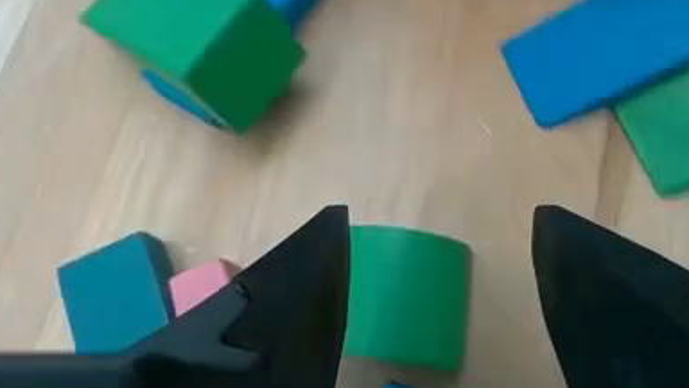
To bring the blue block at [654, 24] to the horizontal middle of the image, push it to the left.
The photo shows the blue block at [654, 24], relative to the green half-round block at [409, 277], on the right.
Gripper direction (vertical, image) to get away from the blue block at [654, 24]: down.
